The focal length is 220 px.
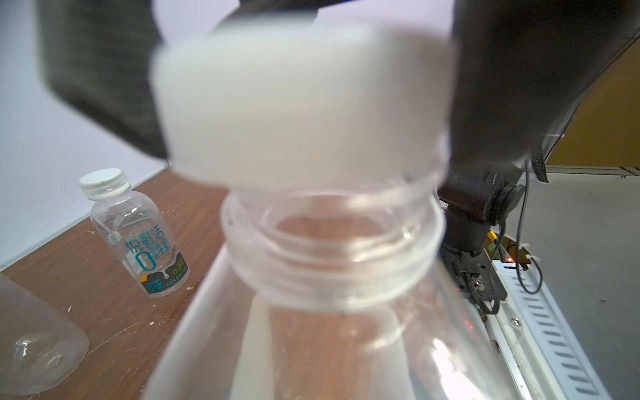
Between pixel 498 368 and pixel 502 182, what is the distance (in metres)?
0.188

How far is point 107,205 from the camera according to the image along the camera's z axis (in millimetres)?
244

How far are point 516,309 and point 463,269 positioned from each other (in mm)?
71

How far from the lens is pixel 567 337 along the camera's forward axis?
0.255 m

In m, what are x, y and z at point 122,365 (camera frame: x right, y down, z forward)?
(-0.220, 0.153, 0.248)

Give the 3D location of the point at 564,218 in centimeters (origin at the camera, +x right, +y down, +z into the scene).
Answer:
(44.5, 0.0, 40.8)

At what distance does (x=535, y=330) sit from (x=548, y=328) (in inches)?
0.65

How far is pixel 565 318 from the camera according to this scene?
27.0cm

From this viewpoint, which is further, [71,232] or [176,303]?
[71,232]

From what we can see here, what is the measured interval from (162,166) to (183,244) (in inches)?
15.20

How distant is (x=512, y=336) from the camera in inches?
10.16

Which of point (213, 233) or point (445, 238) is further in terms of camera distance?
point (213, 233)

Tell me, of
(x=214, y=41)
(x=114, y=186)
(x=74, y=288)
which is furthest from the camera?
(x=74, y=288)

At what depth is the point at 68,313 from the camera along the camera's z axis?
300mm

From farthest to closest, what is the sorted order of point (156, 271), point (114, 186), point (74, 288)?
point (74, 288) → point (156, 271) → point (114, 186)

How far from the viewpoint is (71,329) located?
0.852 feet

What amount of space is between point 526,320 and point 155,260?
1.522 ft

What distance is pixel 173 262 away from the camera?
303 millimetres

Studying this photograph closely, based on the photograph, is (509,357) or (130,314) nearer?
(509,357)

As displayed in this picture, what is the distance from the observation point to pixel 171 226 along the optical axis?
44.1 centimetres

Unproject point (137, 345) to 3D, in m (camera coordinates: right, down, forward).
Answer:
(-0.216, 0.140, 0.263)

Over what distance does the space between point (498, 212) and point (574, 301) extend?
15.3cm

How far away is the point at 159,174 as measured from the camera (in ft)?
2.057
